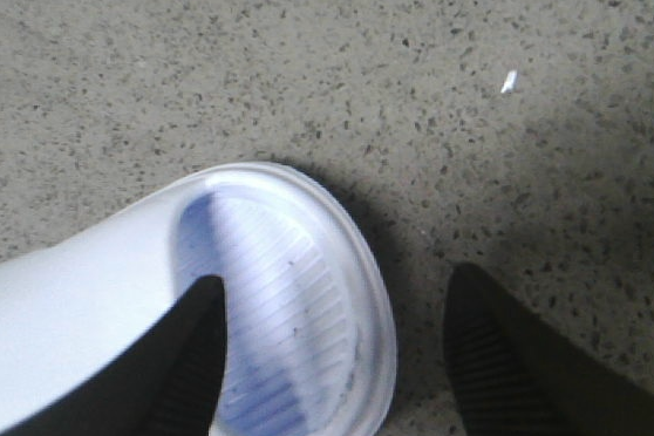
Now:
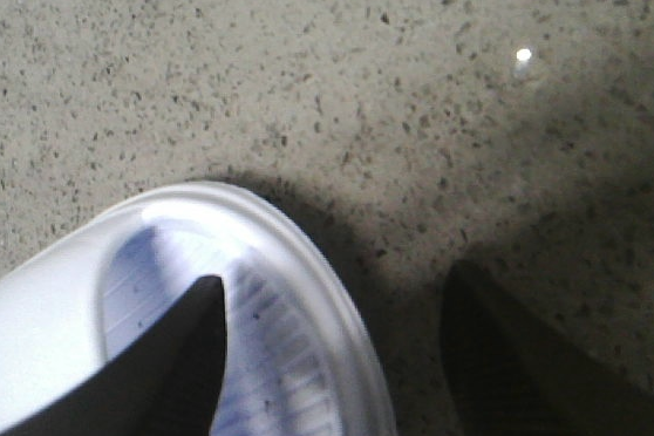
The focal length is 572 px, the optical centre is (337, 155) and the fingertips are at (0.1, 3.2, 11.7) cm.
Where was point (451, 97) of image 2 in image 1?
[454, 104]
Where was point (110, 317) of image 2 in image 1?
[177, 258]
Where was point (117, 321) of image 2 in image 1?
[180, 267]
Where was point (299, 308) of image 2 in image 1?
[327, 254]
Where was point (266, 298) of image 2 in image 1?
[300, 248]
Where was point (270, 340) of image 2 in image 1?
[301, 281]
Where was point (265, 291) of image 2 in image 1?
[300, 242]
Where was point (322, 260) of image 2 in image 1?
[350, 220]
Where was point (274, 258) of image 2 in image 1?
[310, 217]
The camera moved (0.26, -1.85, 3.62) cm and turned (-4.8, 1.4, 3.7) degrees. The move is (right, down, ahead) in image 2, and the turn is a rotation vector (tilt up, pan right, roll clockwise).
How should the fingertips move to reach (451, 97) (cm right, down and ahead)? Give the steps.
In image 1: (454, 104)
Lens distortion: small
Corrected for the turn = (454, 104) rotated by (4.8, -1.4, -3.7) degrees = (436, 49)
Disparity in y = 49 - 97 = -48 px
Pixels from centre = 49 - 155 = -106 px
Depth = (focal length * move down - pixels from centre * move ahead) / disparity = (572 * (-1.85) - (-106) * 3.62) / (-48) = (-1058.2 - (-383.72)) / (-48) = -674.48 / (-48) = 14.1 cm
Right of the camera = (x - centre x) * depth / focal length = (451 - 337) * 14.1 / 572 = 2.8 cm
Down from the camera = (y - centre y) * depth / focal length = (97 - 155) * 14.1 / 572 = -1.4 cm
From the fingertips = (right, down, depth) - fingertips = (2.8, -1.4, 14.1) - (0.1, 3.2, 11.7) = (2.7, -4.6, 2.4) cm
Would closing now pinch that exact spot? no
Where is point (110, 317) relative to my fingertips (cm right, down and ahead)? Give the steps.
In image 1: (177, 258)
Lens distortion: small
Corrected for the turn = (177, 258) rotated by (4.8, -1.4, -3.7) degrees = (169, 220)
Disparity in y = 220 - 317 = -97 px
Pixels from centre = 220 - 155 = 65 px
Depth = (focal length * move down - pixels from centre * move ahead) / disparity = (572 * (-1.85) - 65 * 3.62) / (-97) = (-1058.2 - 235.3) / (-97) = -1293.5 / (-97) = 13.3 cm
Right of the camera = (x - centre x) * depth / focal length = (110 - 337) * 13.3 / 572 = -5.3 cm
Down from the camera = (y - centre y) * depth / focal length = (317 - 155) * 13.3 / 572 = 3.8 cm
From the fingertips = (right, down, depth) - fingertips = (-5.3, 3.8, 13.3) - (0.1, 3.2, 11.7) = (-5.4, 0.6, 1.6) cm
Would closing now pinch that exact spot? no
